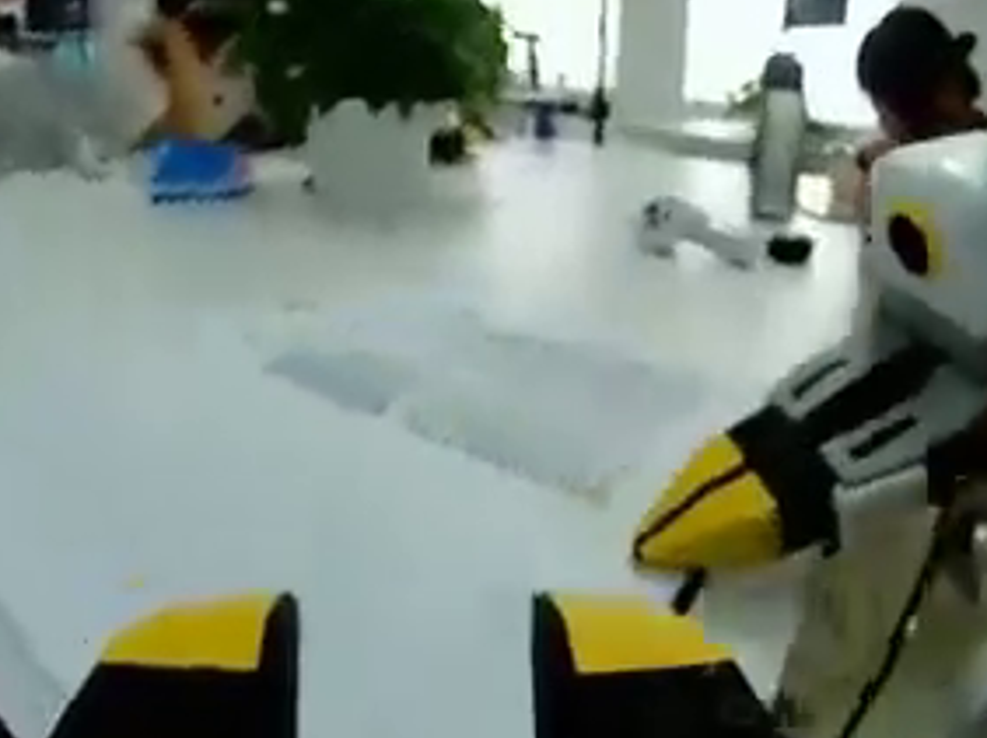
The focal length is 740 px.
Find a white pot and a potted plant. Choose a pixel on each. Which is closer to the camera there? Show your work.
White pot: pixel (362, 152), depth ≈ 83.6 cm
Potted plant: pixel (372, 47), depth ≈ 75.1 cm
Compare the depths: 75.1 < 83.6
Answer: potted plant
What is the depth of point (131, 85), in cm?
137.8
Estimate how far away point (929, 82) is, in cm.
85.9
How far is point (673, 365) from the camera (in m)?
0.408
